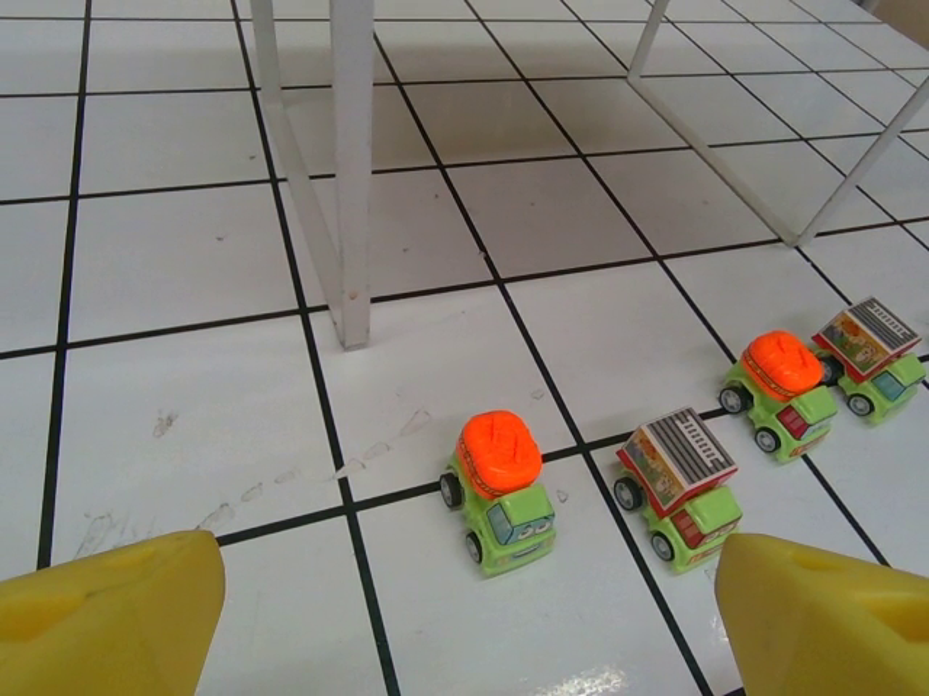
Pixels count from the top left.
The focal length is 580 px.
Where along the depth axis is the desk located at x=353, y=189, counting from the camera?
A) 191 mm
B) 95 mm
A
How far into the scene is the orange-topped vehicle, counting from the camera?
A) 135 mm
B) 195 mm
B
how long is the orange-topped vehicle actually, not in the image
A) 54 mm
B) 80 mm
A
